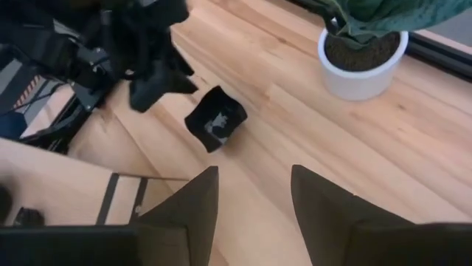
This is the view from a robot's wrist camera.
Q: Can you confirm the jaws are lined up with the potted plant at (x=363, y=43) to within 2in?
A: No
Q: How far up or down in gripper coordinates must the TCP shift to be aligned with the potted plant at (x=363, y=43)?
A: Up 2.3in
